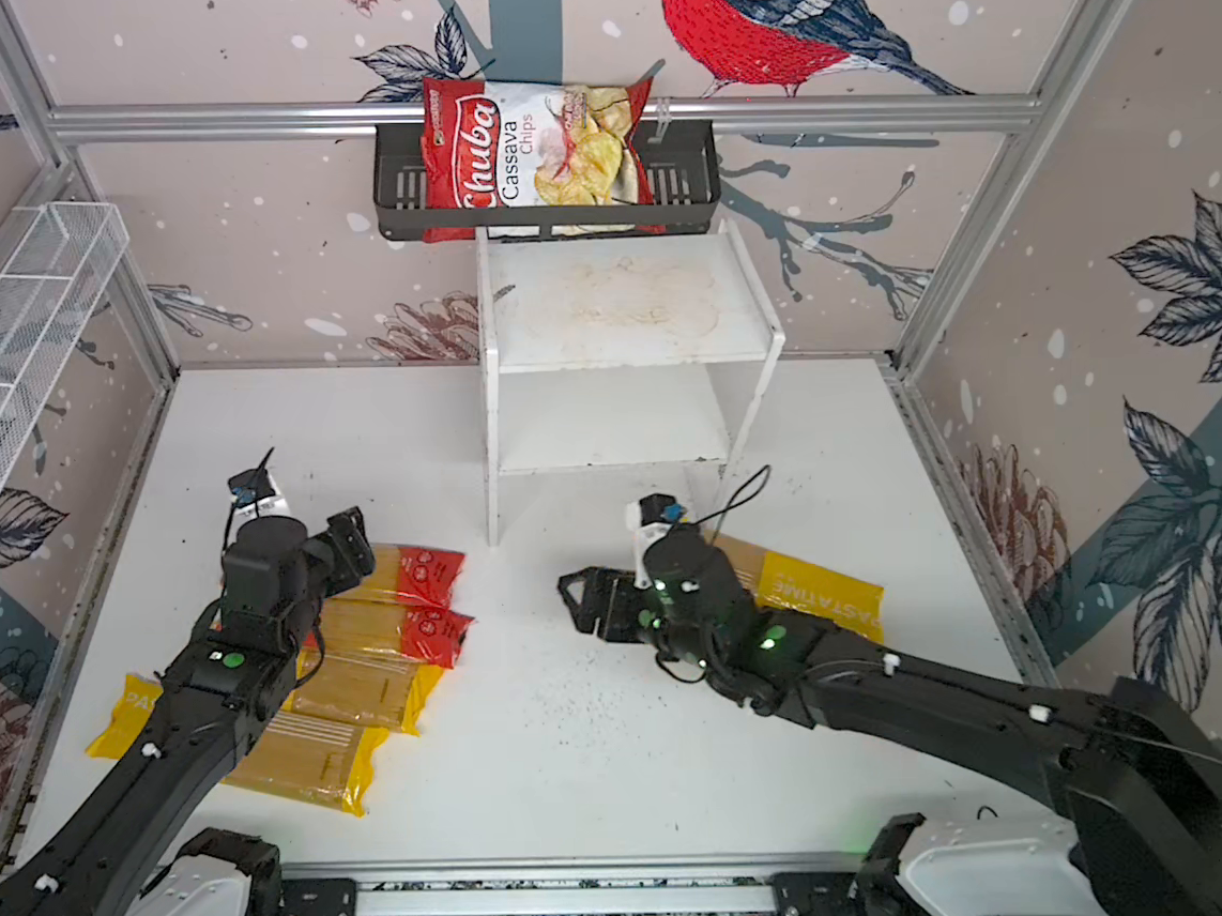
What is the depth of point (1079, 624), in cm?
91.3
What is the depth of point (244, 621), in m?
0.627
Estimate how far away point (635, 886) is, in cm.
77.8
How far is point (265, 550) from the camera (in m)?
0.619
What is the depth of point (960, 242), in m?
1.102
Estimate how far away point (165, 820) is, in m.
0.493
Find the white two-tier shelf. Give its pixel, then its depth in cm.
(645, 355), 78.2 cm
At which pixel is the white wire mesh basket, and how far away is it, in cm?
(4, 354), 81.7 cm
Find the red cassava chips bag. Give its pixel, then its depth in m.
(486, 142), 0.881 m
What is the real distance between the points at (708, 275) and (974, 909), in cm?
61.1
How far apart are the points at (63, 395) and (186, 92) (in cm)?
41.8
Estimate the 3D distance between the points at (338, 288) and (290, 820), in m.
0.727
